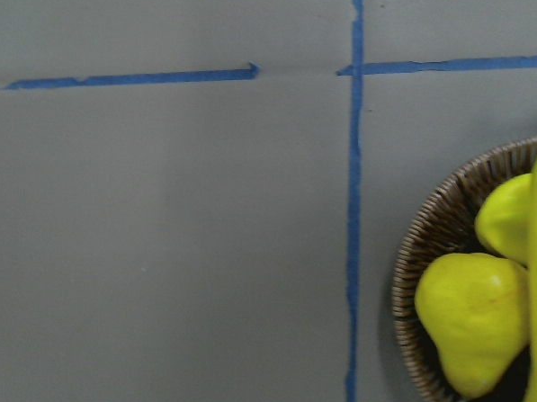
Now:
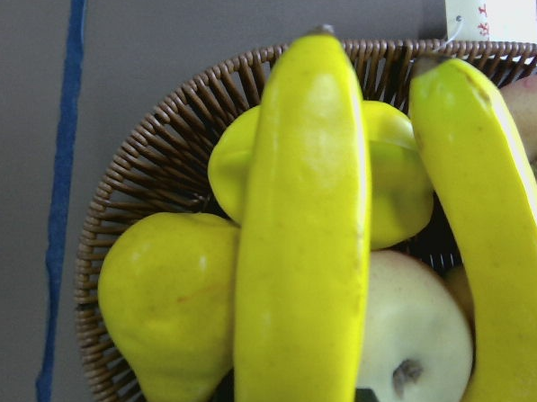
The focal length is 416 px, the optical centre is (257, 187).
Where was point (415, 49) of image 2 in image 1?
out of view
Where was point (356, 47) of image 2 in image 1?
out of view
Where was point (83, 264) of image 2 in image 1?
[398, 290]
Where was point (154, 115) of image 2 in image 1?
[436, 192]
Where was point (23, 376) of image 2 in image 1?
[337, 375]
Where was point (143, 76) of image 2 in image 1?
[402, 167]
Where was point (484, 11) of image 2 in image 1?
out of view
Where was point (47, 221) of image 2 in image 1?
[345, 267]
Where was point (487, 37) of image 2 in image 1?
out of view
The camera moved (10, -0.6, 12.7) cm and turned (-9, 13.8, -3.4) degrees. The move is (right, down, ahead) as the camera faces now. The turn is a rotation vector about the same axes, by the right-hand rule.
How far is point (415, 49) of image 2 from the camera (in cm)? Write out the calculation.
In image 1: out of view, so can't triangulate
Estimated depth ≈ 19.2 cm
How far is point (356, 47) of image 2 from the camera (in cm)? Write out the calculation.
In image 1: out of view, so can't triangulate
Estimated depth ≈ 19.0 cm
